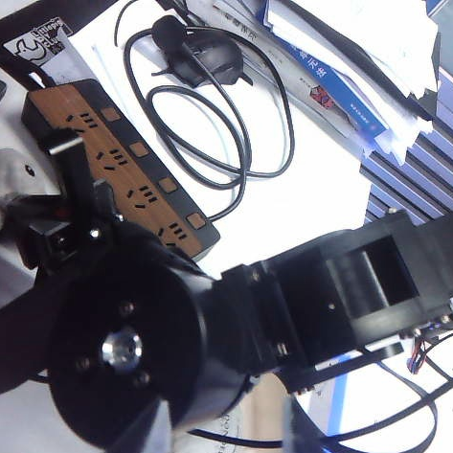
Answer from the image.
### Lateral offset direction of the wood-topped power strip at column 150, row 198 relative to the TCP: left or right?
Left

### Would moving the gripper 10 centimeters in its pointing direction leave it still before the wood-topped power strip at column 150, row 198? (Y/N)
Y

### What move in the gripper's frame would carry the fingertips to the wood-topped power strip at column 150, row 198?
9.4 centimeters left, then 8.0 centimeters down, then 27.9 centimeters forward

